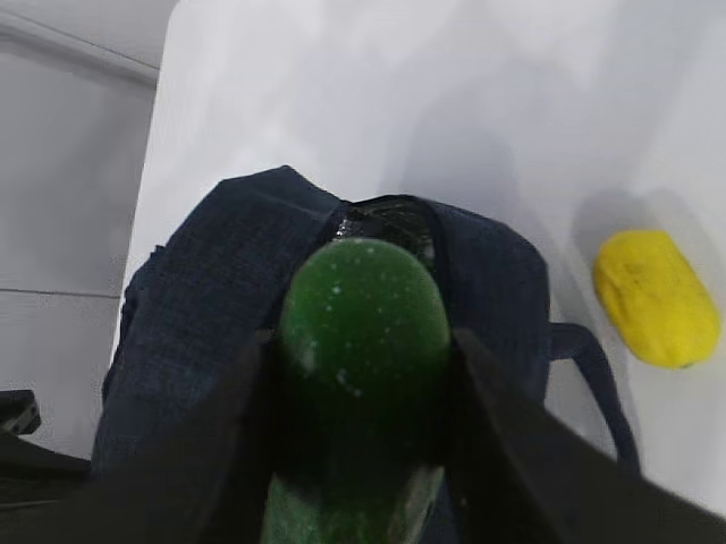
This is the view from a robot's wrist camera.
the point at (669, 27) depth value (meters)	0.311
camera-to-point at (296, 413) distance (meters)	0.102
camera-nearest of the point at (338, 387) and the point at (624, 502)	point at (624, 502)
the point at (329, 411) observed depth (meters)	0.098
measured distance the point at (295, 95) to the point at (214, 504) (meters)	0.509
